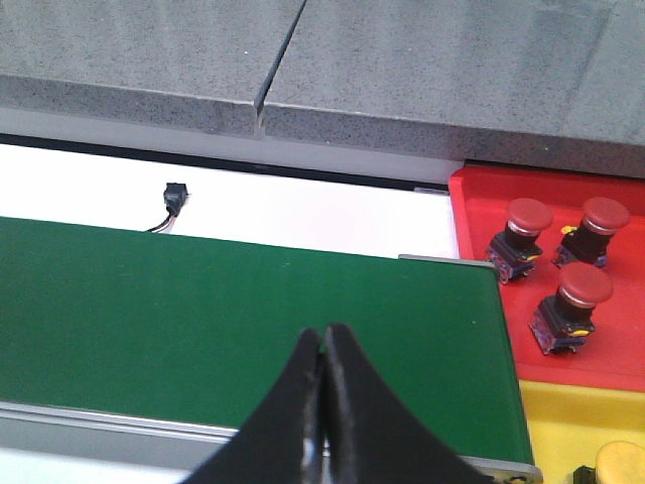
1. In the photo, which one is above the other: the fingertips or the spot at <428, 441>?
The fingertips.
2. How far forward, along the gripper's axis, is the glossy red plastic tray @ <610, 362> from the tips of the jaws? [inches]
About 10in.
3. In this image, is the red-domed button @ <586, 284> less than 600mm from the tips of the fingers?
Yes
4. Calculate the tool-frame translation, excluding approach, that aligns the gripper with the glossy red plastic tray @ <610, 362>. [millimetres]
233mm right; 174mm down.
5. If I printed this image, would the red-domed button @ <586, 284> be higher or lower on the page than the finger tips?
Higher.
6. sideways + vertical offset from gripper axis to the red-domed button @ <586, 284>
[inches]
8in right; 4in down.
